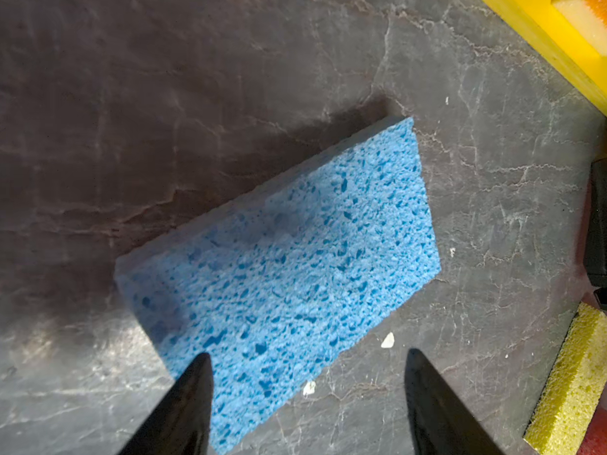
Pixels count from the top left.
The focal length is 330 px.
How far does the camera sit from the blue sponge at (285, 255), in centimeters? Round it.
I'd say 12 cm.
